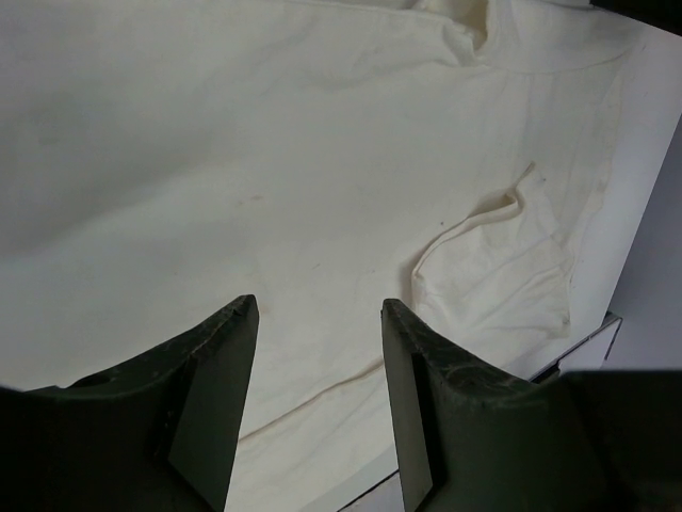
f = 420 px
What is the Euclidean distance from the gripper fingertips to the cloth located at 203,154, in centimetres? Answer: 9.9 centimetres
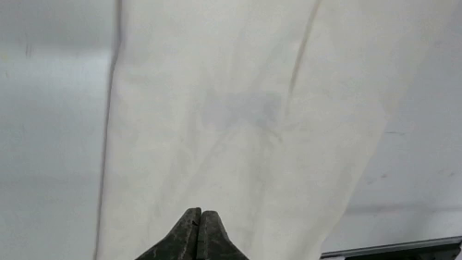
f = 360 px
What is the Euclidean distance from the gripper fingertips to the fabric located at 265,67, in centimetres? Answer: 13.3 centimetres
